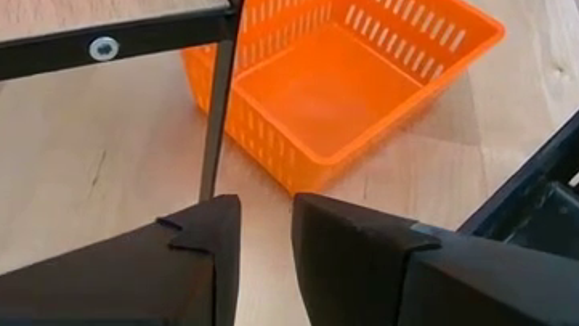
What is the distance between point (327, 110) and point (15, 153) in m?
0.185

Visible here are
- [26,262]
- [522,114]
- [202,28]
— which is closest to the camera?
[202,28]

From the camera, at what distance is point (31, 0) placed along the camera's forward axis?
124 mm

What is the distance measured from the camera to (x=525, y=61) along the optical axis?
392mm

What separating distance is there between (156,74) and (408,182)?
167 mm

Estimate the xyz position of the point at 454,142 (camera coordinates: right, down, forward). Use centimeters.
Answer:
(9.9, -1.3, 33.3)

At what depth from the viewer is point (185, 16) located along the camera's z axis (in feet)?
0.433

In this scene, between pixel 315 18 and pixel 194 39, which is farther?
pixel 315 18

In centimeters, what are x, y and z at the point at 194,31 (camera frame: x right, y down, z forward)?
(-2.6, -3.5, 13.6)

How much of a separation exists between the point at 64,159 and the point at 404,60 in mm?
224

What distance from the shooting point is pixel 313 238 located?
3.79 inches

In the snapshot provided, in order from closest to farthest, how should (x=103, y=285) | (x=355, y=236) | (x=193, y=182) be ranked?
(x=103, y=285), (x=355, y=236), (x=193, y=182)

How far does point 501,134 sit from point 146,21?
273mm

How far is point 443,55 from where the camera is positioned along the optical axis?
1.095 ft

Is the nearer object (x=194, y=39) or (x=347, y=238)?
(x=347, y=238)

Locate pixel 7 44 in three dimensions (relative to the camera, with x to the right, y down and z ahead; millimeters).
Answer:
(-68, -28, 115)

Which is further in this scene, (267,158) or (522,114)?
(522,114)

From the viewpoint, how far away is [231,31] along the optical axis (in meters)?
0.141

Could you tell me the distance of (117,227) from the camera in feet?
0.836

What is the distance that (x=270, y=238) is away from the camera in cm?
27.1

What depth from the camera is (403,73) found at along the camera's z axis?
357 mm

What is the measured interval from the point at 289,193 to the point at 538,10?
0.281 metres

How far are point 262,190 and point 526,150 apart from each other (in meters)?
0.169
